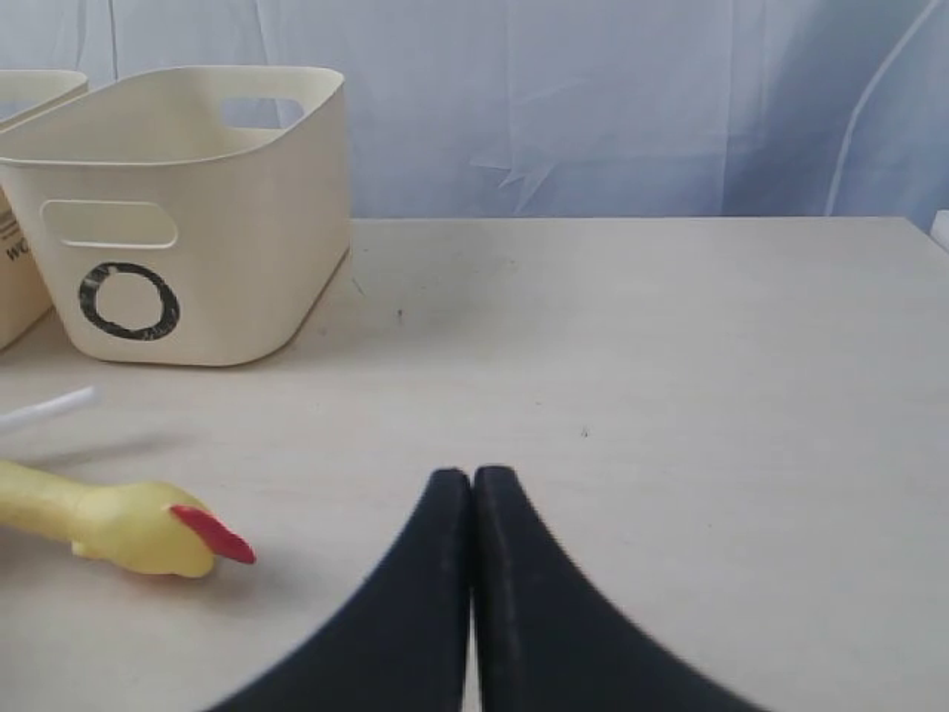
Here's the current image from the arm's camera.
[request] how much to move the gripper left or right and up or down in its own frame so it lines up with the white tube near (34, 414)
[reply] left 238 mm, down 117 mm
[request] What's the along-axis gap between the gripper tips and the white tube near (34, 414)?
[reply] 266 mm
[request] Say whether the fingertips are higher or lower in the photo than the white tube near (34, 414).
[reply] lower
